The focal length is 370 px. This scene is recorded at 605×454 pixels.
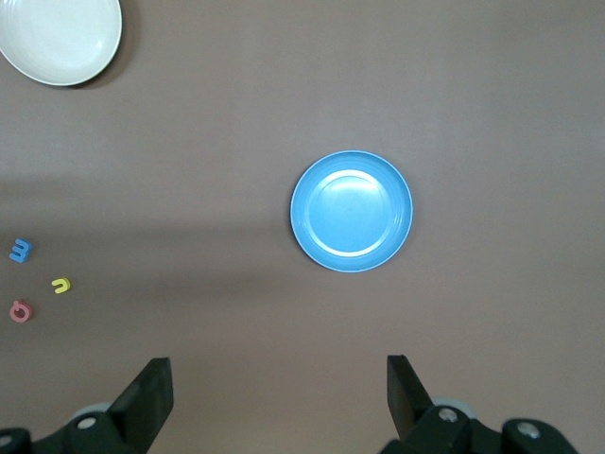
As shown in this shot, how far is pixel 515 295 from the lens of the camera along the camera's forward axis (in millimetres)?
633

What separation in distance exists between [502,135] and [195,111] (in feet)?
1.652

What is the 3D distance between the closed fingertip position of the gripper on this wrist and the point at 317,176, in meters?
0.454

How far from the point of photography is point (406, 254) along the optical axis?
62.2 centimetres

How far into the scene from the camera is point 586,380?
25.78 inches

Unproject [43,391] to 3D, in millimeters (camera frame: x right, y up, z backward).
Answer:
(-465, -290, -646)

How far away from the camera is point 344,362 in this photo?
646 millimetres

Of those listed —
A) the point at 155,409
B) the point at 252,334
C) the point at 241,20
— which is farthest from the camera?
the point at 252,334

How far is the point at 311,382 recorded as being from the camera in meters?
0.649

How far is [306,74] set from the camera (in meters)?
0.584

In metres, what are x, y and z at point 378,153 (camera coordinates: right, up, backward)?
(0.121, 0.123, -0.601)

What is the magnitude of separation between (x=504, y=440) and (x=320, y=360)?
1.888ft

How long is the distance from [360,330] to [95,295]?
463 millimetres

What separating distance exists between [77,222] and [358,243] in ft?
1.547

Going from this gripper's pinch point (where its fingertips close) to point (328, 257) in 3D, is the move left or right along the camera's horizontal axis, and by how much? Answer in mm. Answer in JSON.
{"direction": "right", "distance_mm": 50}

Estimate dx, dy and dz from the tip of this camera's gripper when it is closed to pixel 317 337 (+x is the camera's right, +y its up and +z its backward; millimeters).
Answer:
(33, -130, -476)

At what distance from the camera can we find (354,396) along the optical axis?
0.653 m

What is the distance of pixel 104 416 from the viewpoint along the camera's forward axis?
10.8 centimetres

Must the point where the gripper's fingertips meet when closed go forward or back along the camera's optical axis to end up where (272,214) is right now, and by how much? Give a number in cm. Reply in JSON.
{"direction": "forward", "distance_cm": 44.8}

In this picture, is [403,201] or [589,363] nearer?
[403,201]

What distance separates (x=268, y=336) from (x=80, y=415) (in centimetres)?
54.9

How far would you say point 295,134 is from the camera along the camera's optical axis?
0.596 m

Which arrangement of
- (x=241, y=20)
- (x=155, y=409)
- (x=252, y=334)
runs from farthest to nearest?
(x=252, y=334) > (x=241, y=20) > (x=155, y=409)

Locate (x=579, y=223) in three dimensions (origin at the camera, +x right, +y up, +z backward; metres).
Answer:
(0.468, 0.008, -0.618)

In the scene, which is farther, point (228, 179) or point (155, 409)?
point (228, 179)

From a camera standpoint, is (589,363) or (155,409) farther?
(589,363)

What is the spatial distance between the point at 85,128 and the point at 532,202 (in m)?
0.751
